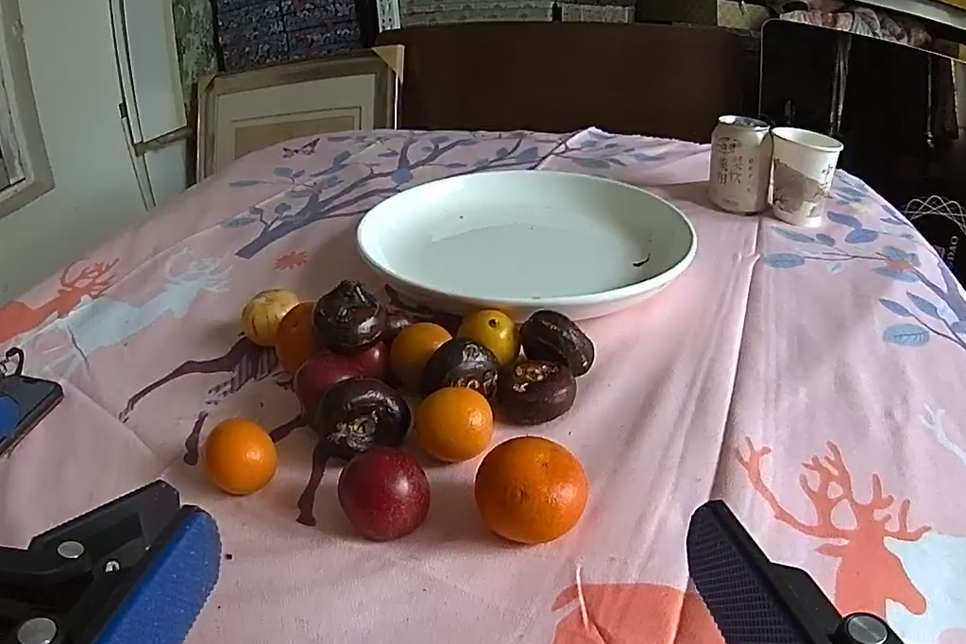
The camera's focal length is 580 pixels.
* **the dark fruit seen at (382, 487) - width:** 0.037 m.
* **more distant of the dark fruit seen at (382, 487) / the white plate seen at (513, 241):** The white plate.
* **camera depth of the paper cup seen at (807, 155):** 0.443 m.
